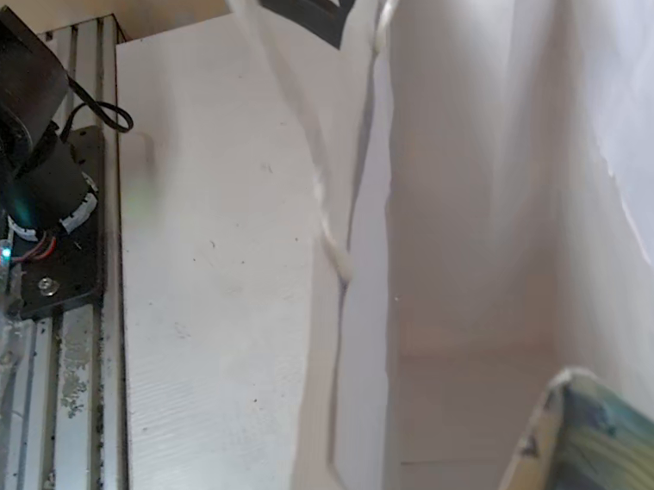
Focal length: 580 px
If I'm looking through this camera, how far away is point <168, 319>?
16.8 inches
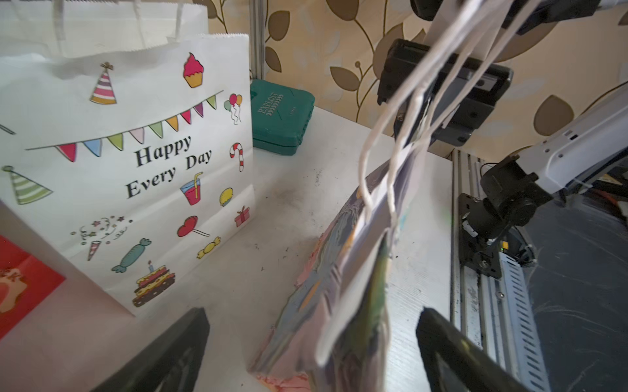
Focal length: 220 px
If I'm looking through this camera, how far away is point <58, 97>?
5.4 inches
